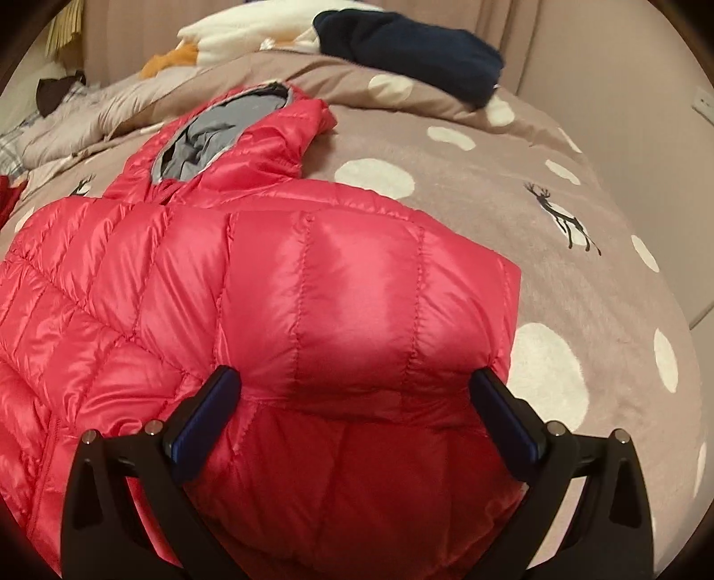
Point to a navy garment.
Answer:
(411, 48)

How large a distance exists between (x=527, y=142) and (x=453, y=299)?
18.32 inches

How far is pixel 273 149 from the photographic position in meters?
0.17

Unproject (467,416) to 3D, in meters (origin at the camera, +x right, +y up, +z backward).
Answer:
(0.047, -0.054, -0.102)

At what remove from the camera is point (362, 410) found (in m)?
0.10

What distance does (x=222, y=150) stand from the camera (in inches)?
6.97

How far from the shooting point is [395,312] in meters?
0.10

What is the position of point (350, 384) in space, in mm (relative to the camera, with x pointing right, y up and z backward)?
(-3, -36, -101)

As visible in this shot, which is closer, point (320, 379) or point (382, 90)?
point (320, 379)

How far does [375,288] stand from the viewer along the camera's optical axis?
0.339 feet

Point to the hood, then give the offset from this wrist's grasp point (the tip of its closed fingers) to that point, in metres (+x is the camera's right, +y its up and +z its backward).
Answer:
[214, 133], offset (-0.141, 0.190, -0.077)

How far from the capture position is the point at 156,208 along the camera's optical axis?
0.381 ft

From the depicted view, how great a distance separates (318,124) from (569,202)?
303 millimetres

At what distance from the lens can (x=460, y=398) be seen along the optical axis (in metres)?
0.10

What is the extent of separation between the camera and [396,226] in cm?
11.2

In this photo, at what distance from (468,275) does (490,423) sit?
6.0cm

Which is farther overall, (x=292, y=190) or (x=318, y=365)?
(x=292, y=190)

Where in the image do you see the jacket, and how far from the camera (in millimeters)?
[357, 277], 104 millimeters

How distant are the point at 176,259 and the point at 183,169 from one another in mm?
133
